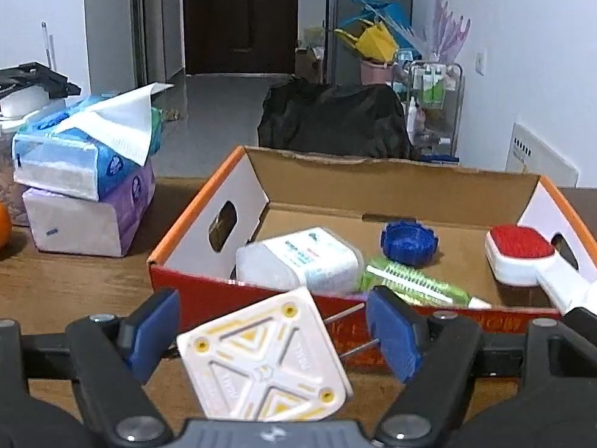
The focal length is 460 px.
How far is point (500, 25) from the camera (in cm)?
146.7
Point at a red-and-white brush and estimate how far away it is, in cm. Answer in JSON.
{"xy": [531, 262], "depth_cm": 29.8}
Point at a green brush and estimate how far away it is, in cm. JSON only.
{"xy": [415, 283], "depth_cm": 32.8}
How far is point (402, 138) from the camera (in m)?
1.460
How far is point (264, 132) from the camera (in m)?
1.435
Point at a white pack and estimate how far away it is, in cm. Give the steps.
Location: (299, 265)
Edge pixels: (236, 251), (364, 266)
Span in the image = √((364 − 236)² + (266 − 251)²) = 129 px
Real span ≈ 10.0 cm
Depth = focal length × real span ÷ span in the image = 460 × 10.0 ÷ 129 = 35.7 cm
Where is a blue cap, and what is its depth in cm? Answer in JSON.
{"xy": [409, 240], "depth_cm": 40.4}
